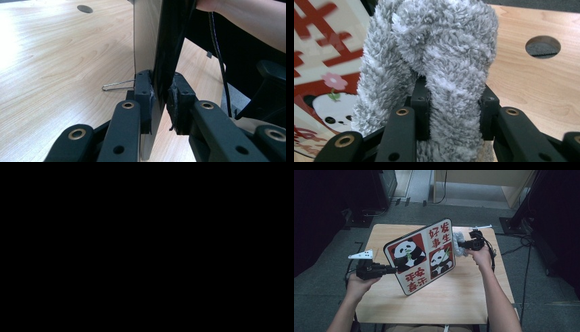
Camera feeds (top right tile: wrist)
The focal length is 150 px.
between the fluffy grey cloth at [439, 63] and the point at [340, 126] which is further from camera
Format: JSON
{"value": "point at [340, 126]"}

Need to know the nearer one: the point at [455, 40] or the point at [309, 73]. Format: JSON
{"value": "point at [455, 40]"}

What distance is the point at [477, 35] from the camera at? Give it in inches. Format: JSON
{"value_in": 2.7}

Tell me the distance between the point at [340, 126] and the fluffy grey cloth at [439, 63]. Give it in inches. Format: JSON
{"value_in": 6.7}

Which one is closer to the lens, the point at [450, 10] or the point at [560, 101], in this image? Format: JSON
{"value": "point at [450, 10]"}

